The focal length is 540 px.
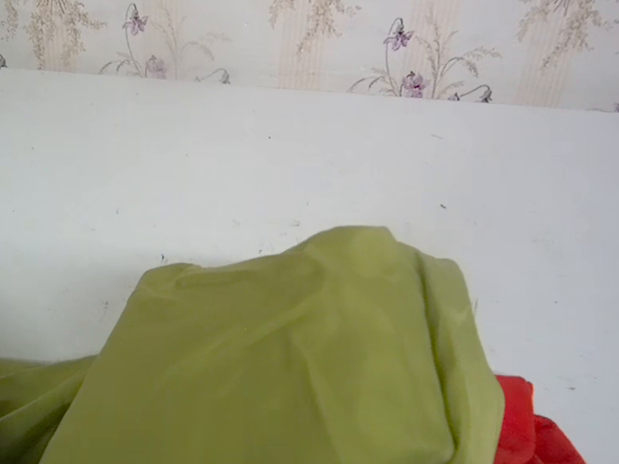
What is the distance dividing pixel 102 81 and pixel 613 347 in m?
0.411

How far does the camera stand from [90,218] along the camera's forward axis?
0.329 m

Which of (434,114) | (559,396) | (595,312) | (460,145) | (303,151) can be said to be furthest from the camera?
(434,114)

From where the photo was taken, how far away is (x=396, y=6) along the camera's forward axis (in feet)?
1.569

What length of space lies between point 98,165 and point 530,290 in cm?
28.6

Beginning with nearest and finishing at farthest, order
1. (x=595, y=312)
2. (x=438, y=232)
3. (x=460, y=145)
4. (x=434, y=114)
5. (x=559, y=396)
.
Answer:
(x=559, y=396), (x=595, y=312), (x=438, y=232), (x=460, y=145), (x=434, y=114)

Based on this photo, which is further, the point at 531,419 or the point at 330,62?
the point at 330,62

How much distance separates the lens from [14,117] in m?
0.401

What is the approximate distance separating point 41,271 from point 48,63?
0.271m

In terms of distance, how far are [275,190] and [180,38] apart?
197 millimetres

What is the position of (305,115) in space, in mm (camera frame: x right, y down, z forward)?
(-6, -91, 450)

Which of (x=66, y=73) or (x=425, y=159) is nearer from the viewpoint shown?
(x=425, y=159)

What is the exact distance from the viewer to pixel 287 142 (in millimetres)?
418

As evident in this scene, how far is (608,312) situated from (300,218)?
174 mm

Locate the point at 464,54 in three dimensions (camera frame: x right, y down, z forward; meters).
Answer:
(0.130, -0.148, 0.502)

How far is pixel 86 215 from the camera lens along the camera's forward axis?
330 millimetres

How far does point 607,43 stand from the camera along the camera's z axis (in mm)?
508

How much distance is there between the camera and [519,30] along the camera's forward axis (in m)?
0.496

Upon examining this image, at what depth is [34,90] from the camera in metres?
0.434

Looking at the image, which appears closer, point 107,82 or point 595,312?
point 595,312

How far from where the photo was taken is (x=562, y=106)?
1.744 ft

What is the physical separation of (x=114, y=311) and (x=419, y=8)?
0.357 metres

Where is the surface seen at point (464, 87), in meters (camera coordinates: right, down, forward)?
(0.134, -0.123, 0.516)
